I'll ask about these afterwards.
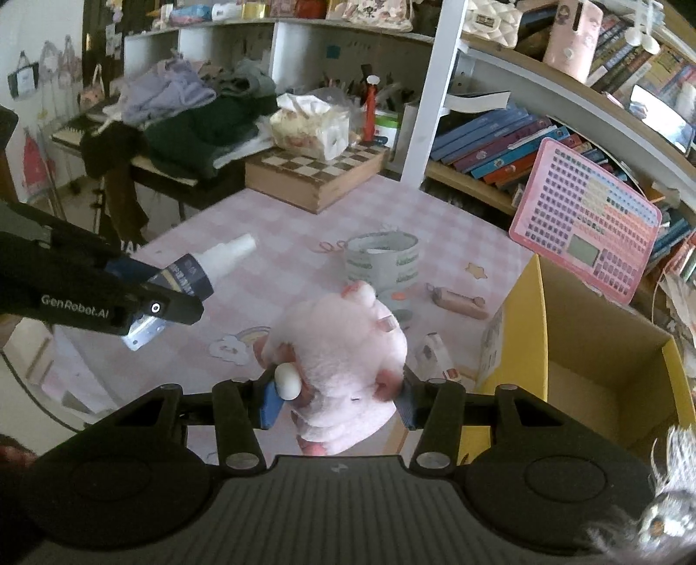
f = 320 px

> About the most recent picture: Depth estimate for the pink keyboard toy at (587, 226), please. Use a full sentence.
The camera is separated from the pink keyboard toy at (587, 226) by 0.476 meters.
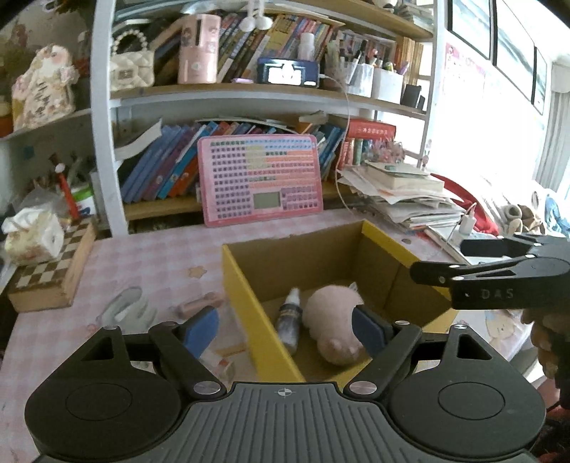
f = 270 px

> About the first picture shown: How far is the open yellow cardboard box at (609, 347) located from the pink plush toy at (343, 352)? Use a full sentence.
Measured in 3D, the distance from the open yellow cardboard box at (609, 347) to the pink plush toy at (343, 352) is 0.370 meters.
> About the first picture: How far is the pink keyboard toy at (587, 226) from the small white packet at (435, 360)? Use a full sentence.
In the real scene, the pink keyboard toy at (587, 226) and the small white packet at (435, 360) are separated by 0.471 meters, point to point.
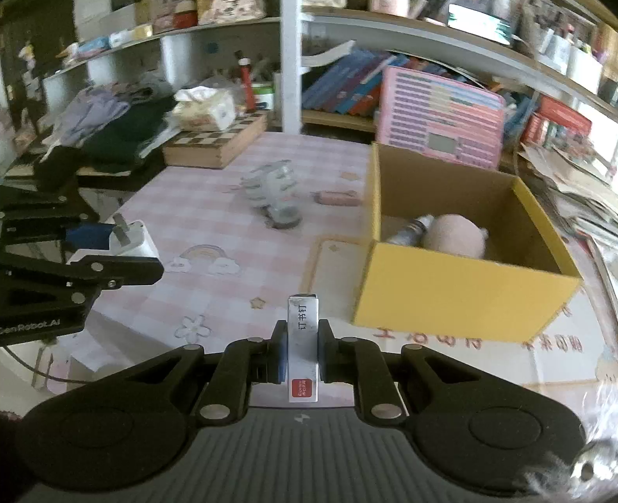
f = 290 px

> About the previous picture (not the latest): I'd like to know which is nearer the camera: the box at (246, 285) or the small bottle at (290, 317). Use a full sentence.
Comparing the box at (246, 285) with the small bottle at (290, 317), the nearer to the camera is the box.
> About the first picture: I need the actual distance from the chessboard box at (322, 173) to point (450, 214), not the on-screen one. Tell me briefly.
Straight-line distance, the chessboard box at (322, 173) to point (450, 214): 0.250 meters.
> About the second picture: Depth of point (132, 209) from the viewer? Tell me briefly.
Point (132, 209) has a depth from the camera of 0.591 meters.
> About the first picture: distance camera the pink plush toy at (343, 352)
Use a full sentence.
As far as I can tell, the pink plush toy at (343, 352) is 0.112 meters from the camera.
